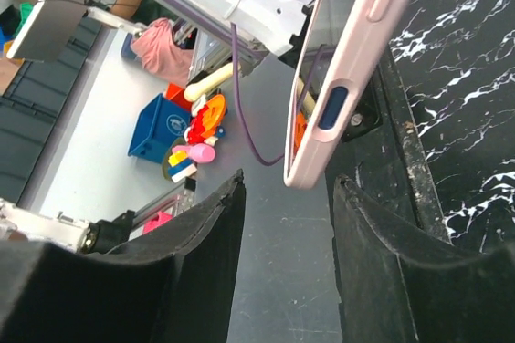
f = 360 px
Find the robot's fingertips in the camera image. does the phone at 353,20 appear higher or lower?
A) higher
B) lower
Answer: A
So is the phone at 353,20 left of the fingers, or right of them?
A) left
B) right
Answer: B
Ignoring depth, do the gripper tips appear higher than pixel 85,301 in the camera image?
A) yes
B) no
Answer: A
